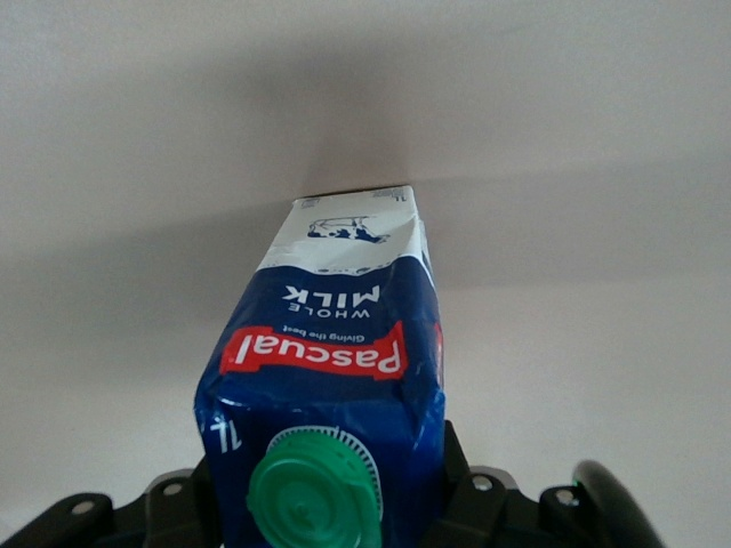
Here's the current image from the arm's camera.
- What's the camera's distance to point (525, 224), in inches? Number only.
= 11.0
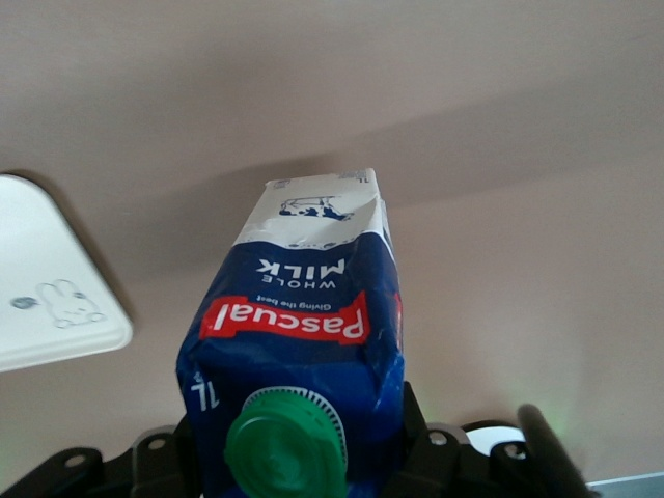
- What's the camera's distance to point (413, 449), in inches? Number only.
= 4.2
